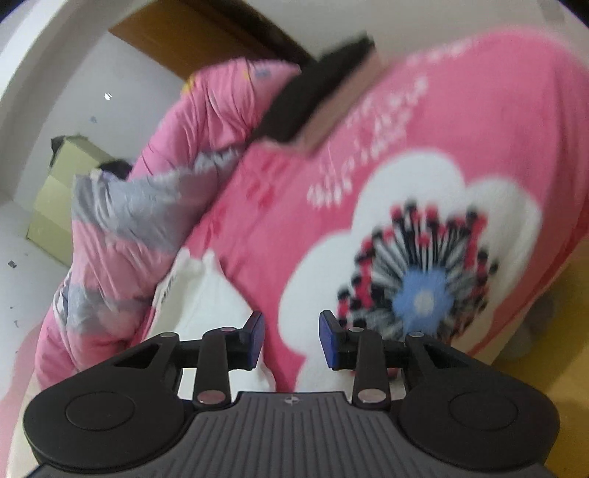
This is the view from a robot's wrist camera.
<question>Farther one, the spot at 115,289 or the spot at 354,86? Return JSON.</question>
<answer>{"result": "spot at 115,289"}</answer>
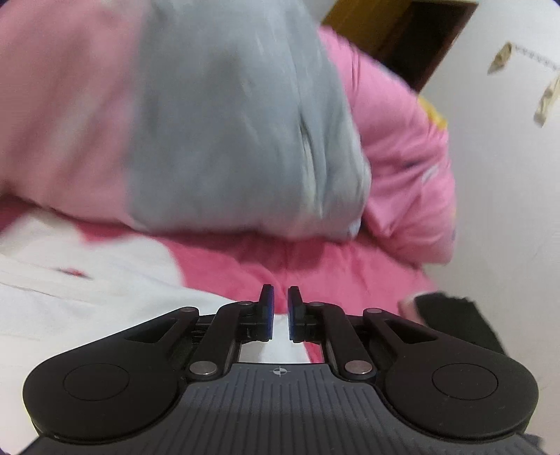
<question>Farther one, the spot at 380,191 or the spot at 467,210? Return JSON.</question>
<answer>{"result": "spot at 467,210"}</answer>
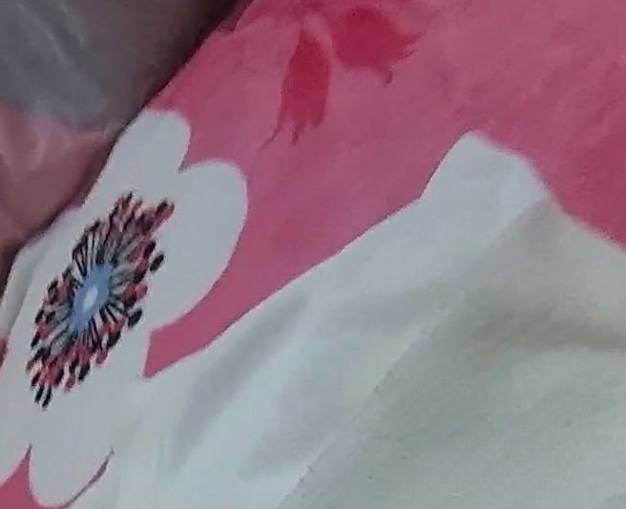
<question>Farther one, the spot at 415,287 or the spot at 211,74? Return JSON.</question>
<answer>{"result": "spot at 211,74"}</answer>
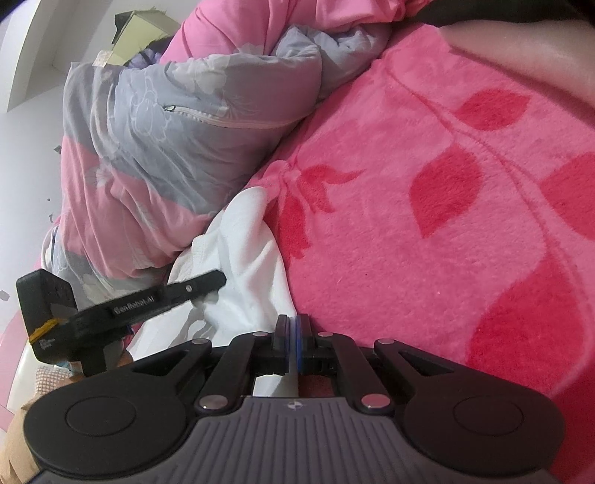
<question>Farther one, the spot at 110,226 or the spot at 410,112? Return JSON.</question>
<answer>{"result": "spot at 110,226"}</answer>
